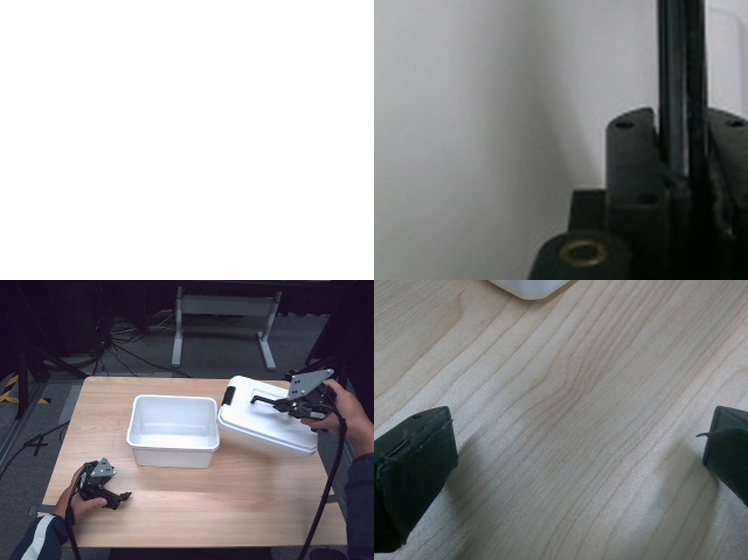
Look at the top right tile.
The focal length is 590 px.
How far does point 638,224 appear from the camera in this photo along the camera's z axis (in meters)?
0.08

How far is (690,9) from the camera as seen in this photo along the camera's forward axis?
0.09 metres

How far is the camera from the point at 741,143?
0.299 feet

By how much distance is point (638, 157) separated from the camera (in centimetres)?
9.1
